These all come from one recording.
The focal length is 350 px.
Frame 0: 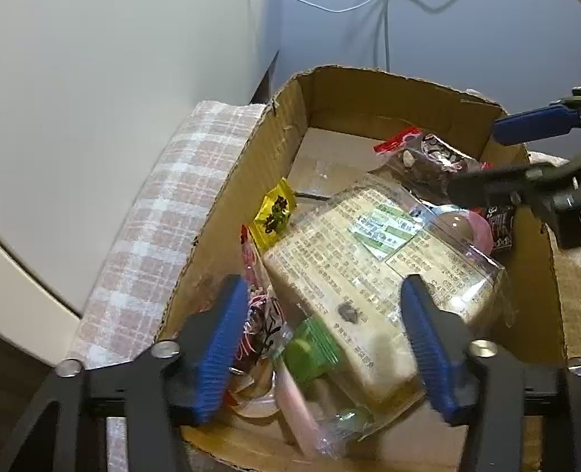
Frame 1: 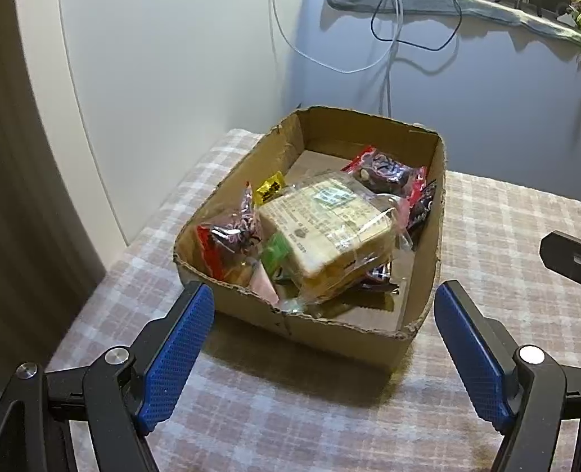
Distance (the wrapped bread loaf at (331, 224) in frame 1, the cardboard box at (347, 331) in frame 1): 0.10m
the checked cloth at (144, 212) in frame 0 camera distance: 0.24m
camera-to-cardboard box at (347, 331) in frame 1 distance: 0.19m
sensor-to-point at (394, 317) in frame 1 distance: 0.25m
